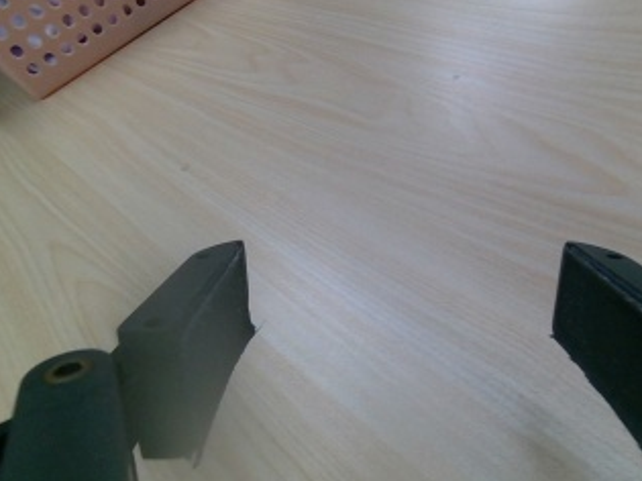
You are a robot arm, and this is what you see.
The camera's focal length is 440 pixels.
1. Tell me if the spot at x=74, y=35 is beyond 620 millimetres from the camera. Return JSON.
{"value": false}
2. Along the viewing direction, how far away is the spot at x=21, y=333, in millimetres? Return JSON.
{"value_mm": 221}
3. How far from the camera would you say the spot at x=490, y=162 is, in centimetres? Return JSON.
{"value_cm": 19.5}
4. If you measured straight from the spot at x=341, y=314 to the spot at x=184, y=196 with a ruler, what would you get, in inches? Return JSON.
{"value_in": 4.8}
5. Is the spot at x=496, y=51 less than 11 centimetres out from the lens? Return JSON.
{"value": false}
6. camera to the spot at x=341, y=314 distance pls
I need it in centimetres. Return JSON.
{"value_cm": 17.2}
